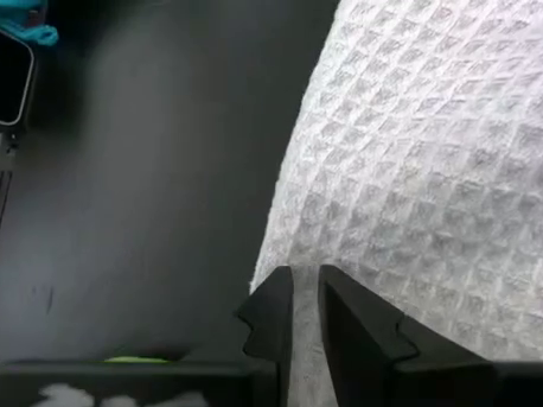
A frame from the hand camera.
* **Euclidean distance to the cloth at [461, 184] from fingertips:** 4.8 cm
